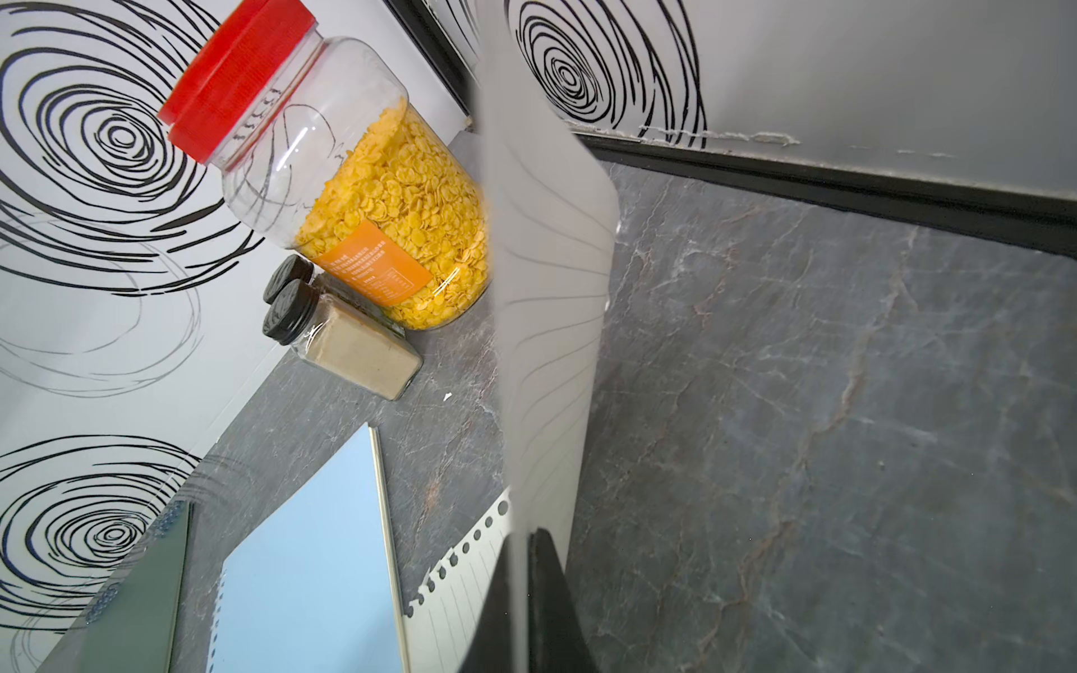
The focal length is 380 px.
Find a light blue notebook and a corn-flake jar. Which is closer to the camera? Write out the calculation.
Light blue notebook: pixel (308, 594), depth ~ 27.1 cm
Corn-flake jar: pixel (286, 106), depth ~ 20.5 cm
Compare the depths: 20.5 < 27.1
Answer: corn-flake jar
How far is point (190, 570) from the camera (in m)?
0.39
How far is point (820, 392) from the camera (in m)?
0.15
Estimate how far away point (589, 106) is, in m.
0.38
